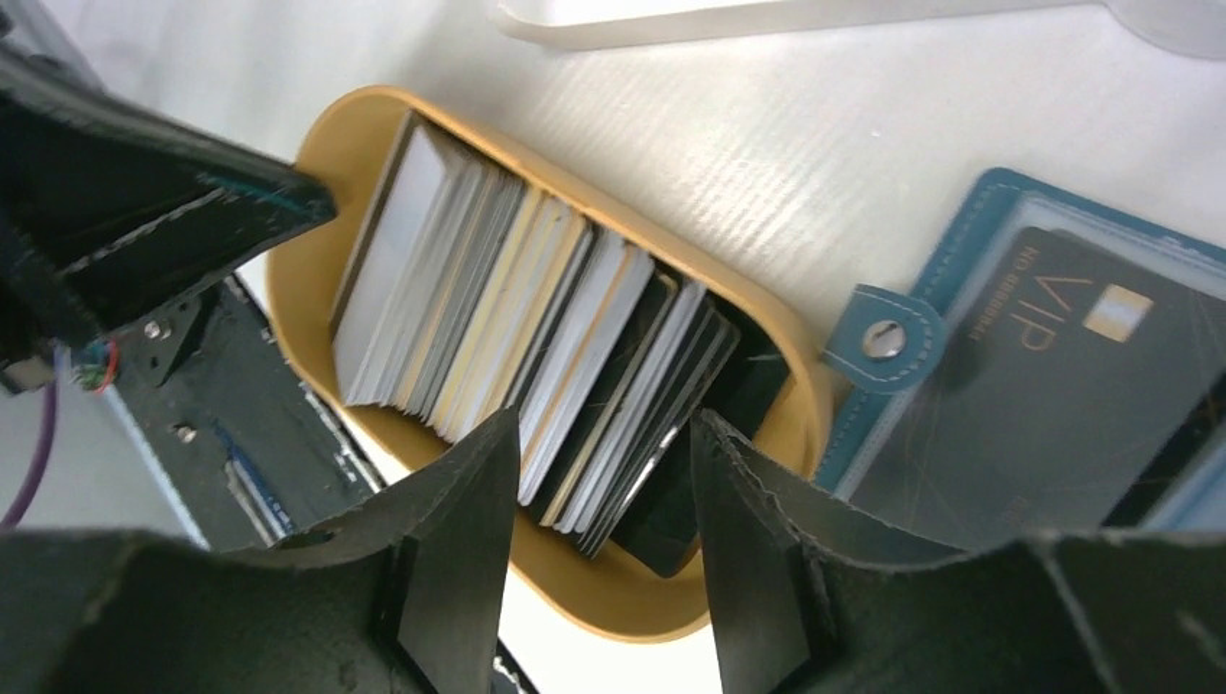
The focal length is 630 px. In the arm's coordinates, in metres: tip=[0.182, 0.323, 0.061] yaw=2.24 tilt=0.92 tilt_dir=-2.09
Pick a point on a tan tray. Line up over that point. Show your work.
Tan tray: pixel (641, 607)
Going straight down, the gripper lands at: (655, 401)
Error right in the picture ≈ 0.000 m
Error up in the picture ≈ -0.057 m
Picture right, in the arm's axes = (cos(yaw), sin(yaw)) = (cos(2.24), sin(2.24)) = (-0.620, 0.784)
Picture up, in the arm's axes = (-sin(yaw), cos(yaw)) = (-0.784, -0.620)
Move = error right · picture right + error up · picture up = 0.000 · (-0.620, 0.784) + (-0.057) · (-0.784, -0.620) = (0.045, 0.035) m
Target = tip + move = (0.182, 0.323) + (0.045, 0.035) = (0.227, 0.358) m
Distance to move = √(0.045² + 0.035²) = 0.057 m
Lined up before the move (within 0.02 m)? 0.057 ≥ 0.02, so no
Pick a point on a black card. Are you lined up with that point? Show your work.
Black card: pixel (1083, 362)
Going straight down, the gripper lands at: (655, 401)
Error right in the picture ≈ 0.102 m
Error up in the picture ≈ 0.013 m
Picture right, in the arm's axes = (cos(yaw), sin(yaw)) = (cos(2.24), sin(2.24)) = (-0.620, 0.784)
Picture up, in the arm's axes = (-sin(yaw), cos(yaw)) = (-0.784, -0.620)
Move = error right · picture right + error up · picture up = 0.102 · (-0.620, 0.784) + 0.013 · (-0.784, -0.620) = (-0.073, 0.072) m
Target = tip + move = (0.182, 0.323) + (-0.073, 0.072) = (0.109, 0.395) m
Distance to move = √((-0.073)² + 0.072²) = 0.103 m
Lined up (within 0.02 m)? 0.103 ≥ 0.02, so no
